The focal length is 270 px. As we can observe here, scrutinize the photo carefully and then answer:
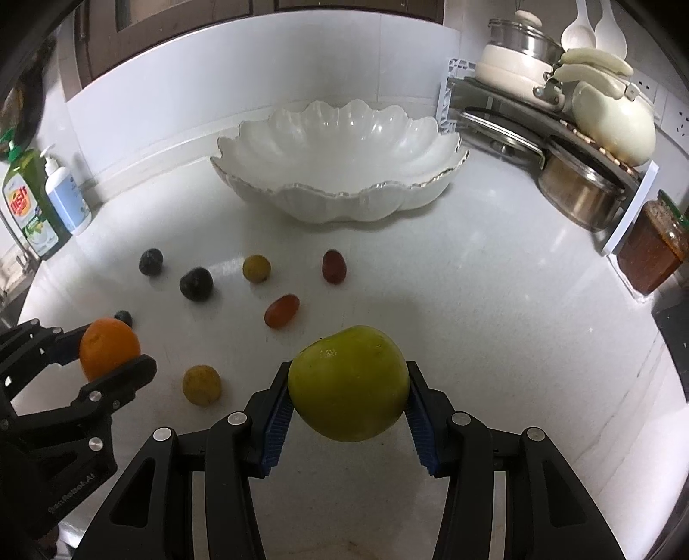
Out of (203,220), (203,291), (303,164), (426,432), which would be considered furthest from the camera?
(303,164)

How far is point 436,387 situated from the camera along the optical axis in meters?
0.16

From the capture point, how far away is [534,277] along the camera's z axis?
21.6 cm

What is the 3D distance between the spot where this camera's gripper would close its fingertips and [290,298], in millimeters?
79

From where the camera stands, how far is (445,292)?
8.06 inches

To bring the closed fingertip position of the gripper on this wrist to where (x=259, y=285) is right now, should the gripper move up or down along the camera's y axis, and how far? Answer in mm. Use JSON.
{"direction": "up", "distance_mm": 45}

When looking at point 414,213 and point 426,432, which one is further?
point 414,213

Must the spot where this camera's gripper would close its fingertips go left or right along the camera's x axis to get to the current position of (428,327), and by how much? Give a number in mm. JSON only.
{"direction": "right", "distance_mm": 57}

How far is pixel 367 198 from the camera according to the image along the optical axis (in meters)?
0.18

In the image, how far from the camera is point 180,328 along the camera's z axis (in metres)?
0.18

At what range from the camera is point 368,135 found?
1.094 ft

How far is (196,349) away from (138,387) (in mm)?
68

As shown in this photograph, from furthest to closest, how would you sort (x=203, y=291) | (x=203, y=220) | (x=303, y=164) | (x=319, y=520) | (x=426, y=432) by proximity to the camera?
(x=303, y=164) → (x=203, y=220) → (x=203, y=291) → (x=319, y=520) → (x=426, y=432)

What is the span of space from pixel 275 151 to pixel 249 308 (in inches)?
9.55

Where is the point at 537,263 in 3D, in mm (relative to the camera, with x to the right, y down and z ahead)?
(200, -34, 229)

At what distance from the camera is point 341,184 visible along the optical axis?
28.4 centimetres

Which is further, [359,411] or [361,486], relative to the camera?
[361,486]

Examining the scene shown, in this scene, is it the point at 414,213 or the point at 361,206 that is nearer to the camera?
the point at 361,206

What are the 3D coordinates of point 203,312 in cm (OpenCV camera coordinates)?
(-11.7, 1.3, 19.2)

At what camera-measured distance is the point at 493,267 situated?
223 millimetres

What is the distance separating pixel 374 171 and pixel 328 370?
0.925ft

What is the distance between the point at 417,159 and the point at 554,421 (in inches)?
12.75

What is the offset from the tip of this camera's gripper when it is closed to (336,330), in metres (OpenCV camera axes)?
(-0.009, -0.013, 0.055)

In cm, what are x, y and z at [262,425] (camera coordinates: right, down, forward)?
(-2.6, 4.0, 7.2)

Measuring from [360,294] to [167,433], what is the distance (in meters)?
0.16

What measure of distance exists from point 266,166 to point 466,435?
13.47 inches

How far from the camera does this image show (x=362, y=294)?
20.3cm
